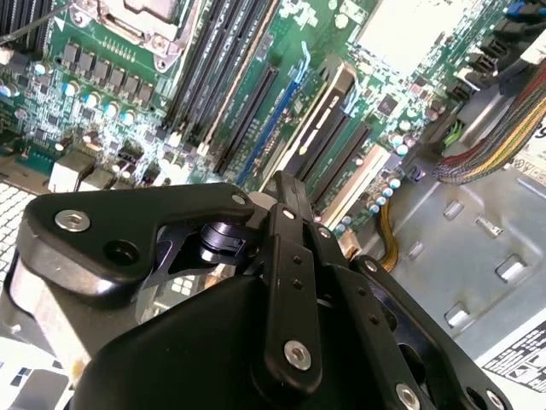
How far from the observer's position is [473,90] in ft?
0.78

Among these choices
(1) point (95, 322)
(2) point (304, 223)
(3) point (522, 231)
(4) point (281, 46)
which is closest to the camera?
(1) point (95, 322)

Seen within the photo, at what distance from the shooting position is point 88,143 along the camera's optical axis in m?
0.25

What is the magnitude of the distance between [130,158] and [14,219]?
0.275ft

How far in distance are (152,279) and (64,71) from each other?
8.34 inches

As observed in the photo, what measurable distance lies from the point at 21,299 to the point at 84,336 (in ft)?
0.07

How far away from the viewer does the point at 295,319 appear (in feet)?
0.23

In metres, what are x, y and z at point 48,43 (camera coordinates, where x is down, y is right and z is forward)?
(-0.107, -0.149, 0.222)

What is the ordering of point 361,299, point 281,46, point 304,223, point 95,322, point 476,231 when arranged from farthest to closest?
point 281,46, point 476,231, point 304,223, point 361,299, point 95,322

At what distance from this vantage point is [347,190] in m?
0.27

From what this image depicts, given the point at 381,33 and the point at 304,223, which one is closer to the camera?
the point at 304,223

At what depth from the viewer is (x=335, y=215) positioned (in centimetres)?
27.8

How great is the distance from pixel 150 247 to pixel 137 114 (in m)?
0.20

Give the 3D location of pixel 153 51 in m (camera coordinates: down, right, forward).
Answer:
(-0.101, -0.078, 0.222)

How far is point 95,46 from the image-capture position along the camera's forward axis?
0.731 feet

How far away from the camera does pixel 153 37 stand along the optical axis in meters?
0.22

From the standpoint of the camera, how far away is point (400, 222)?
0.874 feet

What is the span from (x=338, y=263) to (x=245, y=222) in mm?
33

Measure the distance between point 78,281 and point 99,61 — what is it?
209 millimetres

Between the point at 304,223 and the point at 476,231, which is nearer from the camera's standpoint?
the point at 304,223

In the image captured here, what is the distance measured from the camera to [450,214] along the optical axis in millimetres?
225

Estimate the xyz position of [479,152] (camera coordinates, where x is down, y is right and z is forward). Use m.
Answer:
(-0.029, 0.114, 0.184)

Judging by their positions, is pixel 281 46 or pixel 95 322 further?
pixel 281 46
